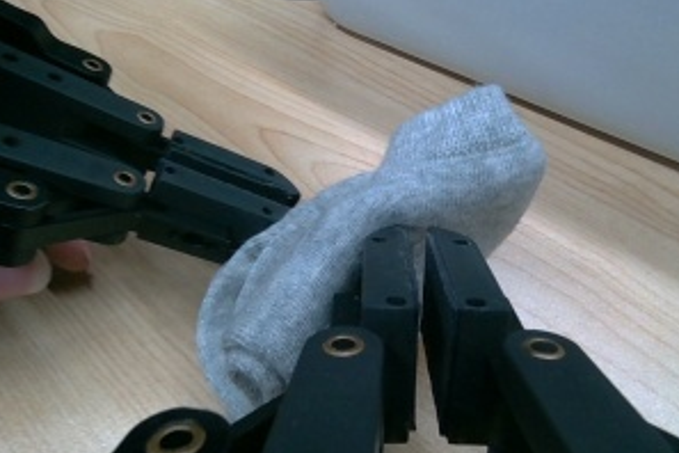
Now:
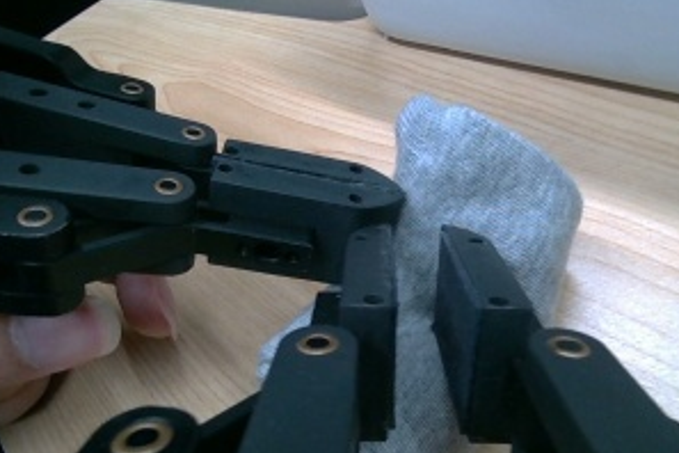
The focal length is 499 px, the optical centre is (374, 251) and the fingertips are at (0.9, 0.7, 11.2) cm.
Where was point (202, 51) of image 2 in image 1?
[141, 2]
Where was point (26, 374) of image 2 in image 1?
out of view
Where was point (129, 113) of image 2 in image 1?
[92, 91]
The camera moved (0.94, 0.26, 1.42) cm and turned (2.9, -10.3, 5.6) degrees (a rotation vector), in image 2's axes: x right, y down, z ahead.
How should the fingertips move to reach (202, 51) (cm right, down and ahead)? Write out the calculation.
Same point in image 1: (141, 2)
Lens distortion: small
With the camera's turn undone = (141, 2) rotated by (-2.9, 10.3, -5.6) degrees = (227, 65)
Parallax in x = 227 - 202 = 25 px
Pixels from centre = 227 - 374 = -147 px
Depth = (focal length * move right - pixels from centre * move ahead) / parallax = (499 * 0.94 - (-147) * 1.42) / 25 = (469.06 - (-208.74)) / 25 = 677.8 / 25 = 27.1 cm
Right of the camera = (x - centre x) * depth / focal length = (202 - 374) * 27.1 / 499 = -9.3 cm
Down from the camera = (y - centre y) * depth / focal length = (51 - 251) * 27.1 / 499 = -10.9 cm
Offset = (right, down, depth) - fingertips = (-9.3, -10.9, 27.1) - (0.9, 0.7, 11.2) = (-10.2, -11.6, 15.9) cm
Would the fingertips close on that exact spot? no
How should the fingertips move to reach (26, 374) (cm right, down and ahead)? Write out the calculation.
Same point in image 1: out of view, so can't triangulate
Depth ~ 10.5 cm
Right of the camera = (x - centre x) * depth / focal length = (26 - 374) * 10.5 / 499 = -7.3 cm
Down from the camera = (y - centre y) * depth / focal length = (374 - 251) * 10.5 / 499 = 2.6 cm
Offset = (right, down, depth) - fingertips = (-7.3, 2.6, 10.5) - (0.9, 0.7, 11.2) = (-8.2, 1.9, -0.7) cm
Would the fingertips close on that exact spot? no
